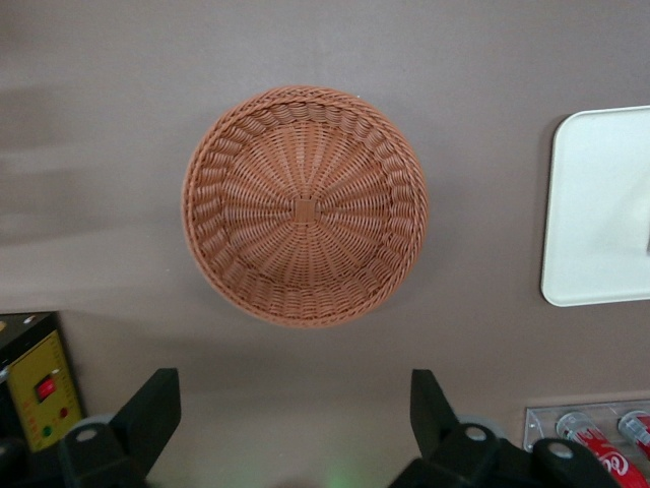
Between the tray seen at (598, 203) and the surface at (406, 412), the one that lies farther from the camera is the surface at (406, 412).
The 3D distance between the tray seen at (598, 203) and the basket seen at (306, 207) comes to 39.2 cm.
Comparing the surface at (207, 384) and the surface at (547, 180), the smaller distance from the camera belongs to the surface at (547, 180).
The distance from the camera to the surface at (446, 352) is 59.1 cm.
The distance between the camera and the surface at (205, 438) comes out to 63.3 cm.
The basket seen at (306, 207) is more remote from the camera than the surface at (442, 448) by 40.6 cm.
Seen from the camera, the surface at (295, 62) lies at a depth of 46.9 cm.
